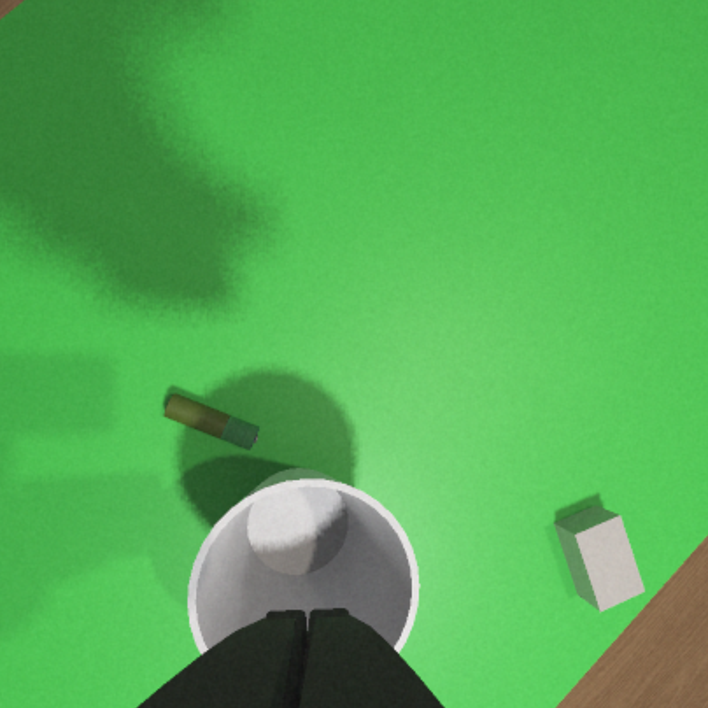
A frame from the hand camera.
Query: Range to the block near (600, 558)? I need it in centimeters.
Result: 28
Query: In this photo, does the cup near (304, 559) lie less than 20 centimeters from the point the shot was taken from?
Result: no
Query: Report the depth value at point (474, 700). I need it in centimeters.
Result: 28
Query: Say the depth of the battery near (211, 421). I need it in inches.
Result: 10
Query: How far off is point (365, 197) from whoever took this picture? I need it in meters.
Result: 0.29
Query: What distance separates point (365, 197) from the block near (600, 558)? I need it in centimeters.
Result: 25
